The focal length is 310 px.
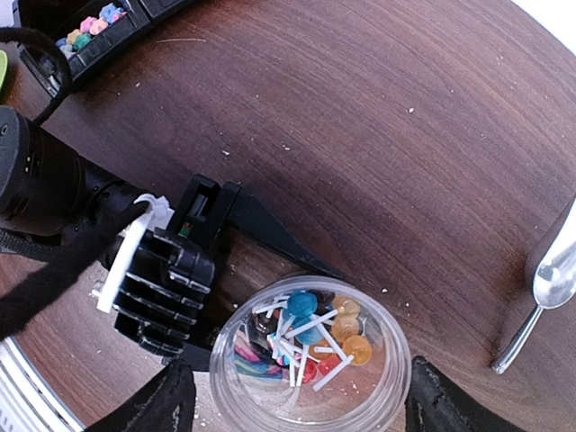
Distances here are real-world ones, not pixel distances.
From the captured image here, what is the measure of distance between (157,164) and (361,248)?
6.91 inches

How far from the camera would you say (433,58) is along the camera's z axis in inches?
9.83

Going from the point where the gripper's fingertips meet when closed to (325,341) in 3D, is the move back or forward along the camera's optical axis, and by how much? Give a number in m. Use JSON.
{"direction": "forward", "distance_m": 0.045}

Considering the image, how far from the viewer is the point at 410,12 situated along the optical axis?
261 mm

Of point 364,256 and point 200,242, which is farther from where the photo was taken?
point 364,256

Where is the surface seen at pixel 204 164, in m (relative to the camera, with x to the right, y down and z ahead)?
(-0.069, -0.039, 0.232)

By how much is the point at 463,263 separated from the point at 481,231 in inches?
1.26

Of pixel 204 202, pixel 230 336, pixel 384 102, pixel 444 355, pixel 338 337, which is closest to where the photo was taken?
pixel 230 336

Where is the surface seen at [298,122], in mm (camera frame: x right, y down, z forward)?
(5, -73, 237)

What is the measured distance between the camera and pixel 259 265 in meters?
0.218

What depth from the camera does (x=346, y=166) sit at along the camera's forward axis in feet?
0.755

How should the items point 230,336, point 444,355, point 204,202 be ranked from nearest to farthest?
point 230,336 < point 204,202 < point 444,355

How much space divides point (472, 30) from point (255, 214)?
0.319m

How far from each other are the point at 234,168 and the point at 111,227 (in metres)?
0.172

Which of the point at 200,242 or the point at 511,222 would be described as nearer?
the point at 200,242

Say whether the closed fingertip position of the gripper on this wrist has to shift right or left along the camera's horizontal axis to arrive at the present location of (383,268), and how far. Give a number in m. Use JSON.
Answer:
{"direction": "right", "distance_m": 0.066}

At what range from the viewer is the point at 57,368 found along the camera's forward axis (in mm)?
202

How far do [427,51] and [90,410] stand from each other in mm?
467

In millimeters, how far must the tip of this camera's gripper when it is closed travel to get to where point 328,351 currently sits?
49

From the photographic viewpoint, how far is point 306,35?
0.834ft

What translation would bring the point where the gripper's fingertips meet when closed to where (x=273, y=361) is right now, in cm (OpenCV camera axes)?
(-1.2, 2.5, 6.0)

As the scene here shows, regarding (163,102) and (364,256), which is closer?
(364,256)

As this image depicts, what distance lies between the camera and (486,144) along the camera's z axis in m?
0.233

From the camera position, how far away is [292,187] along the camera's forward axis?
22.8cm

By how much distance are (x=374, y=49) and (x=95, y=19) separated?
31.1cm

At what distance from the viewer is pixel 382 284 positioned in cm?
21.4

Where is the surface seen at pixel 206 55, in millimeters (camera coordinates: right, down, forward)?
(-80, -148, 252)
